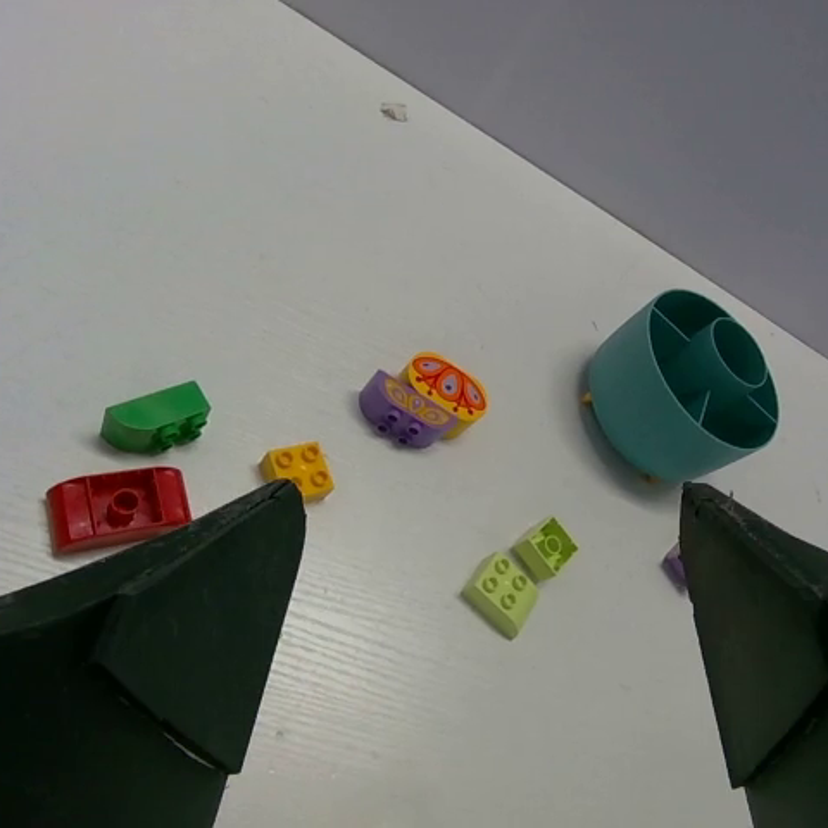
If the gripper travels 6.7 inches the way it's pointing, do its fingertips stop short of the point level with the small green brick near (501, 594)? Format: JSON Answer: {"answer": false}
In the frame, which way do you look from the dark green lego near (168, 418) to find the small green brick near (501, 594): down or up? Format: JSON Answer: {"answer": "down"}
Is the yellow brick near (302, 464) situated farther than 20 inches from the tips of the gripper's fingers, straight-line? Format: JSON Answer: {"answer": false}
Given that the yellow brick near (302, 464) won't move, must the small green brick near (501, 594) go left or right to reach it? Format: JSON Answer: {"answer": "left"}
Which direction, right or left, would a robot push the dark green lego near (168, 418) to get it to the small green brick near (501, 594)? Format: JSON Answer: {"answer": "right"}
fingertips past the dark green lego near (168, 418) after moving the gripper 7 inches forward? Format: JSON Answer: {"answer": true}
